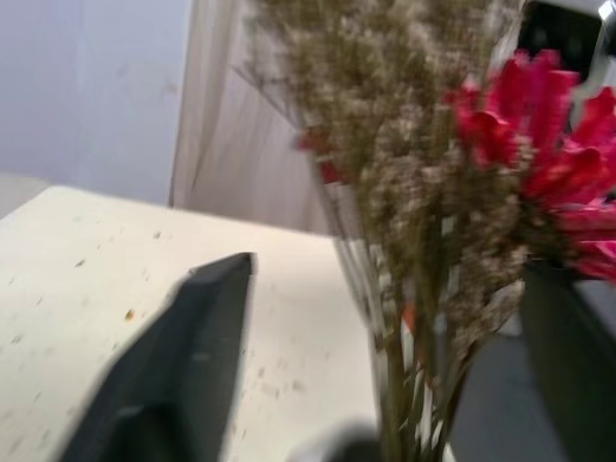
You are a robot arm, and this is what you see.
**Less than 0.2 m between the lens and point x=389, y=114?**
yes

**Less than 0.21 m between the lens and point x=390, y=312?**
yes

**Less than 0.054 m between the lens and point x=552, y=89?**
no

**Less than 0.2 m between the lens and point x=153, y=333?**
yes

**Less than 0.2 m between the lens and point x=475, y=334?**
yes

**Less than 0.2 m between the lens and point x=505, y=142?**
yes

